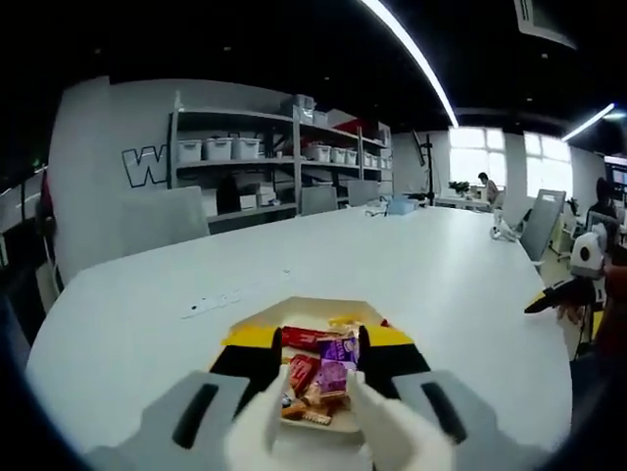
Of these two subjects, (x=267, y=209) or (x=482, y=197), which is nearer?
(x=267, y=209)

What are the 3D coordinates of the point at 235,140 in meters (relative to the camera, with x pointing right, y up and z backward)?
(-0.872, 1.018, -1.908)

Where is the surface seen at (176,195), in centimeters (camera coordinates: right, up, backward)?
(-68.2, 19.8, -81.9)

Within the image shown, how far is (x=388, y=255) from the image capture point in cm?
55.4

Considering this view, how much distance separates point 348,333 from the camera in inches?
8.71

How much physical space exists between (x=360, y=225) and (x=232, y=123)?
82.33 inches

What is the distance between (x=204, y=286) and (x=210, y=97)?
2.779 meters

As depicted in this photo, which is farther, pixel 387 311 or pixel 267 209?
pixel 267 209

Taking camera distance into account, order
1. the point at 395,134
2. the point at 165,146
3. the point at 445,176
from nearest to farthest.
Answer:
1. the point at 165,146
2. the point at 445,176
3. the point at 395,134

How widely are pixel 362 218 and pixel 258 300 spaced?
898mm

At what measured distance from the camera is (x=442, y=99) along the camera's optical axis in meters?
2.568

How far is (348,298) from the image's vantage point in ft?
1.161

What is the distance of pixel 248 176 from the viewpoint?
266.7cm

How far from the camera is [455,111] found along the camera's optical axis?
11.341 ft

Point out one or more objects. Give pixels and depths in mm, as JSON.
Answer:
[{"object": "thin white strip", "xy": [211, 302], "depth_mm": 341}, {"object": "tan paper tray", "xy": [294, 312], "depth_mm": 294}]

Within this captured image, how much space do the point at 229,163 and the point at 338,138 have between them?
2.160 metres

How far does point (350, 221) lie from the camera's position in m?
1.065

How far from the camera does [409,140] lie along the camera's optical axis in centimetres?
475.8
